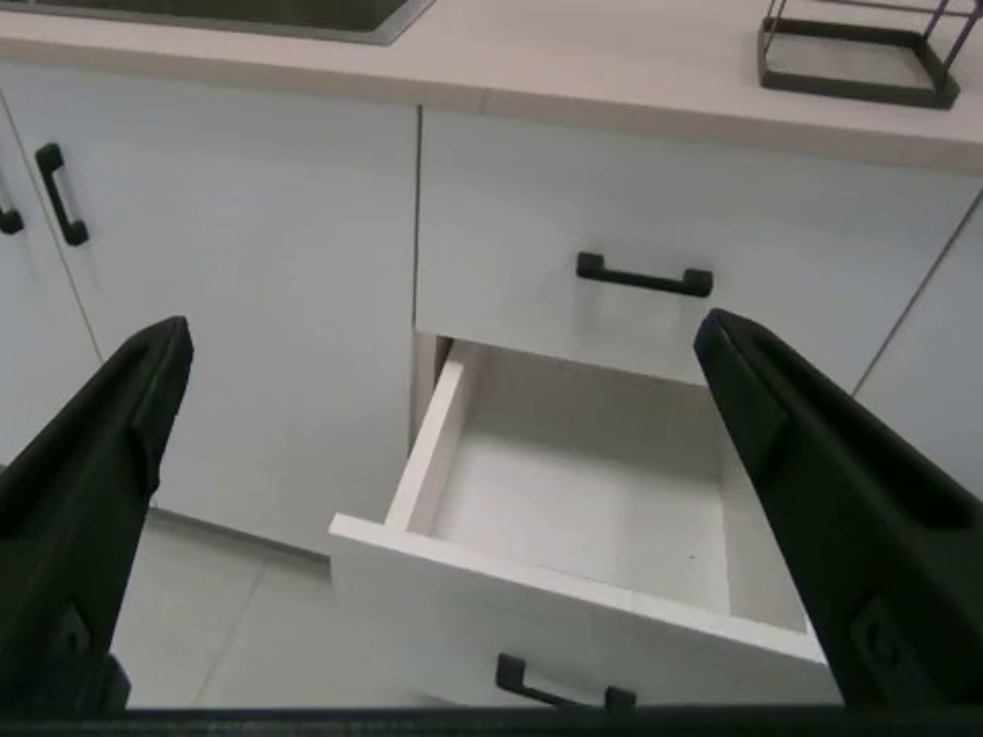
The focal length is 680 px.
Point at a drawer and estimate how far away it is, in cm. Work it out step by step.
Position in the image: (816, 234)
Endpoints: (419, 229), (913, 288)
Size in the image = √((913 - 419)² + (288 - 229)²) = 498 px
Real size ≈ 37.1 cm
Depth = focal length · real size / size in the image = 680 · 37.1 / 498 = 50.7 cm
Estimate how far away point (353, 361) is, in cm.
68.3
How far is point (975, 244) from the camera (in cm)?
45.8
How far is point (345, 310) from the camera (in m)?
0.65
